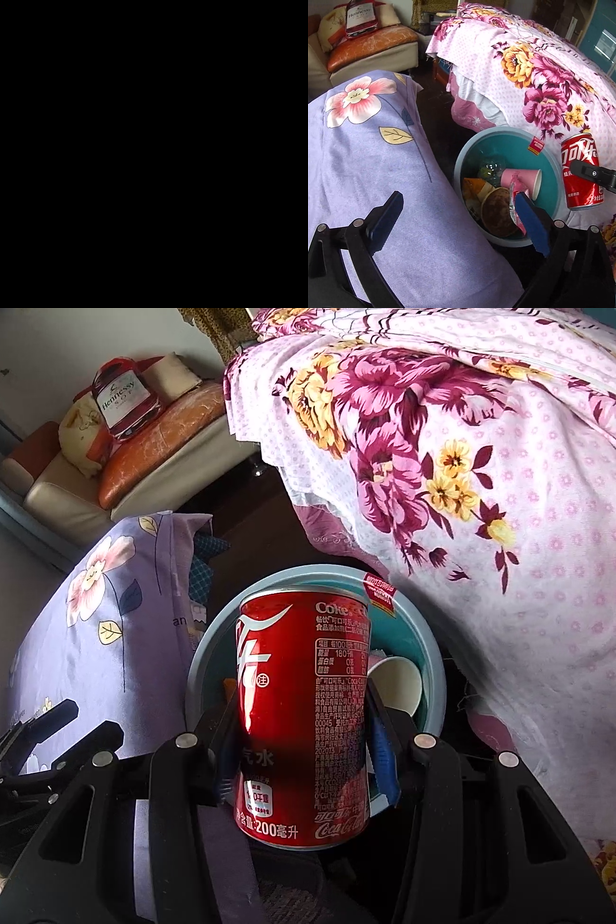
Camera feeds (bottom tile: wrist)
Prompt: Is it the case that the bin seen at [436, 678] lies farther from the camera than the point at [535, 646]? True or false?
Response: true

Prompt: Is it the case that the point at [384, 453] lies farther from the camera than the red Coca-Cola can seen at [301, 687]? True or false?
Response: true

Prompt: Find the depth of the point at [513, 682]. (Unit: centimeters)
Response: 17.8 centimeters

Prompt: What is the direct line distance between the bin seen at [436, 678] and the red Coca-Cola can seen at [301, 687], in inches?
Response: 5.7 inches

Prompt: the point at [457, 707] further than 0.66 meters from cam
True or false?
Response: false

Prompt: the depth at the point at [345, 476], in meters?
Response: 0.293 meters

